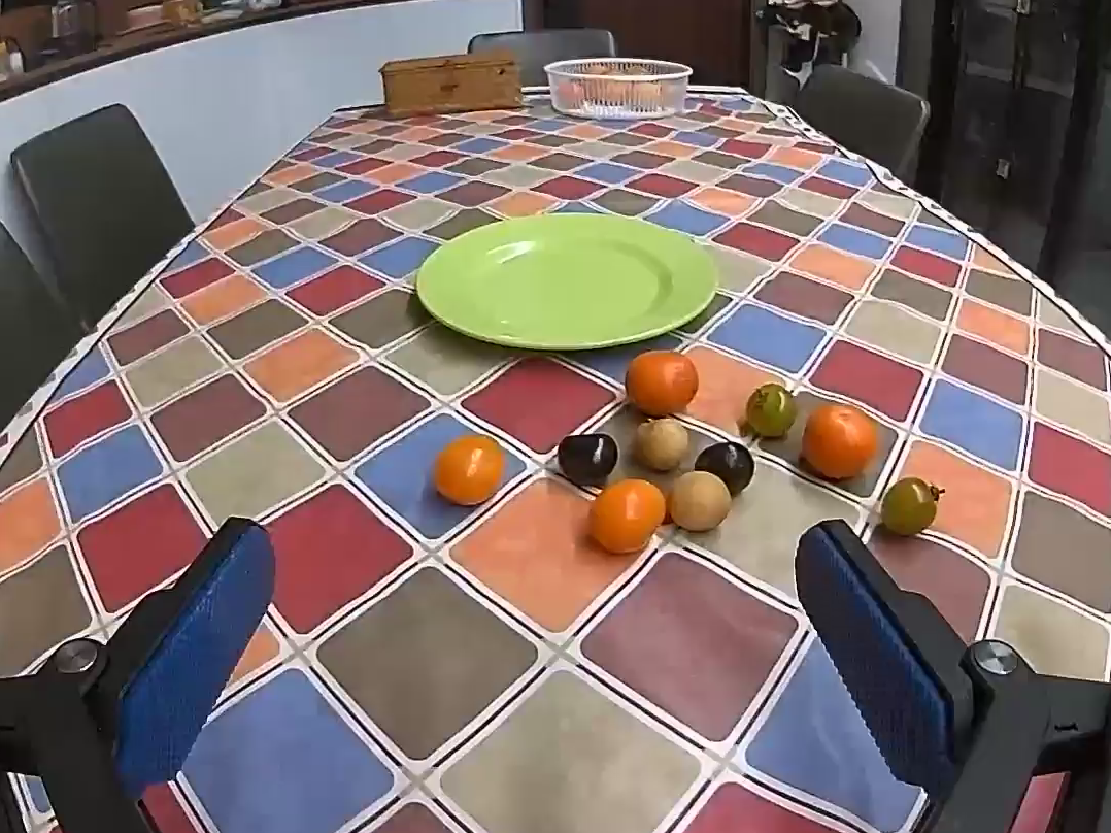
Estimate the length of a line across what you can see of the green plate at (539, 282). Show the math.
True size ≈ 21.5 cm
Edges: (417, 281), (715, 281)
Apparent size = 715 − 417 = 298 px
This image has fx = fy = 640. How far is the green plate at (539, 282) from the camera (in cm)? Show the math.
Depth = focal length × true size / apparent size = 640 × 21.5 / 298 = 46.2 cm
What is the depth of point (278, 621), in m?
0.236
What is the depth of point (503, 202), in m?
0.649
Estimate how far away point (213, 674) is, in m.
0.078
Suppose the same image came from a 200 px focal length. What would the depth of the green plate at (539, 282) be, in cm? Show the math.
Depth = focal length × true size / apparent size = 200 × 21.5 / 298 = 14.4 cm
